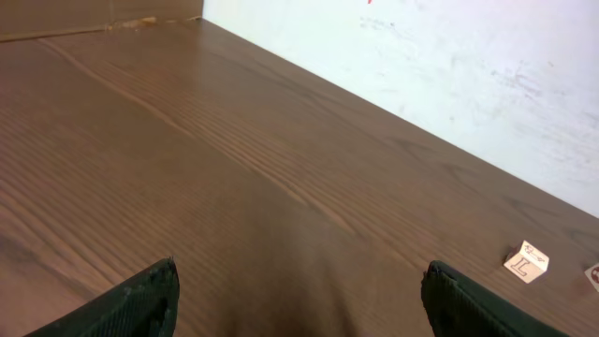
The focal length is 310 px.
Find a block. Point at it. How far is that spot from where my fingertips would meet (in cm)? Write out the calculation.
Where the fingertips would meet: at (299, 276), depth ≈ 9.5 cm
Block: at (527, 261), depth ≈ 33.8 cm
Ahead = object depth - fingertip depth = 33.8 - 9.5 = 24.3 cm
Right of the fingertips ≈ 25.4 cm
Down from the fingertips ≈ 7.0 cm
Straight-line distance = √(ahead² + right² + down²) = √(24.3² + 25.4² + 7.0²) = 35.8 cm
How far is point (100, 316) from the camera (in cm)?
6.0
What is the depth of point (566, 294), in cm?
35.3
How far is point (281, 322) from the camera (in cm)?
23.3
